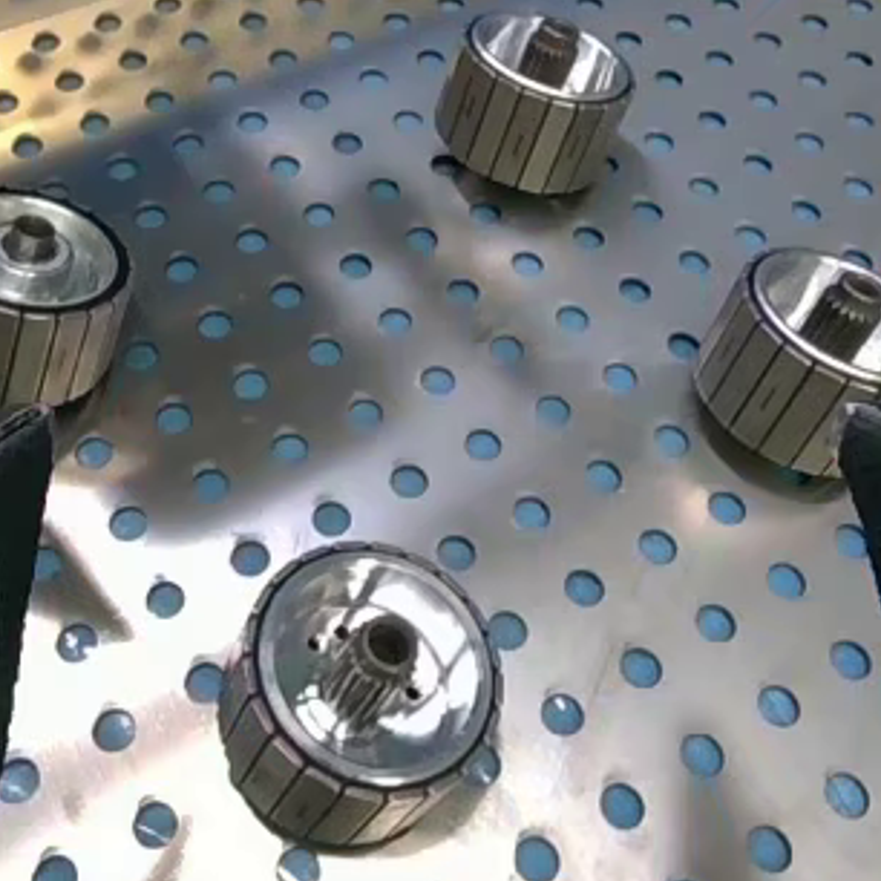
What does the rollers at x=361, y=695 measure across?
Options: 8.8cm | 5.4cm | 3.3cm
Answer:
3.3cm
